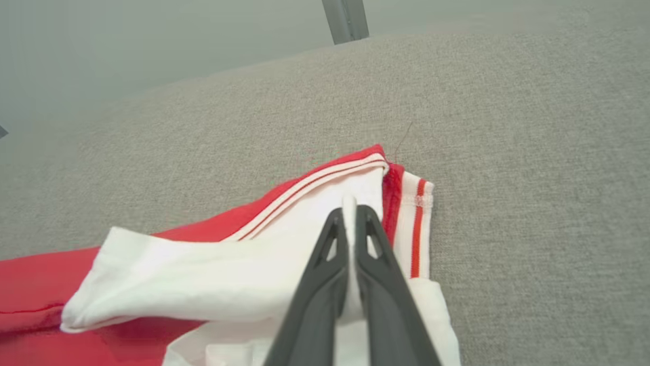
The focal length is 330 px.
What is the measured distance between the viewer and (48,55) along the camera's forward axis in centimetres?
76.7

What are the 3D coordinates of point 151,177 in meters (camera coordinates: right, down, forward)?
(-0.138, -0.004, 0.272)

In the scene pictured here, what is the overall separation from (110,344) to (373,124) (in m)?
0.199

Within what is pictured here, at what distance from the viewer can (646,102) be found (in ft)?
0.610

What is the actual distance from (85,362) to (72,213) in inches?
5.91

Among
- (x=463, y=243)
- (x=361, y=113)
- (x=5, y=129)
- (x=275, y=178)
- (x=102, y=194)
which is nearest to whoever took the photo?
(x=463, y=243)

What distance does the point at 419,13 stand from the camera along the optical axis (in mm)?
633

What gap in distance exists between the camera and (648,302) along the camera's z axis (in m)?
0.121

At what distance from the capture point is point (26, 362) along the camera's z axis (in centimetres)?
17.5

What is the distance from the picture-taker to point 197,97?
0.366 m

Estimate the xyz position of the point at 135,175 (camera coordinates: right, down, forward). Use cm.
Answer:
(-15.7, -0.6, 28.2)

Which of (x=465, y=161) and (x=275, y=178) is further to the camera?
(x=275, y=178)

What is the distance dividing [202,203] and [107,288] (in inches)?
3.84

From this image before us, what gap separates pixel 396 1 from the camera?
2.049 ft

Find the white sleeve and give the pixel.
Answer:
(285, 266)

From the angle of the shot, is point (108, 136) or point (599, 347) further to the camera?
point (108, 136)

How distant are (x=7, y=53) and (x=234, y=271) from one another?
1.000 m

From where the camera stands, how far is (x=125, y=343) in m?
0.164
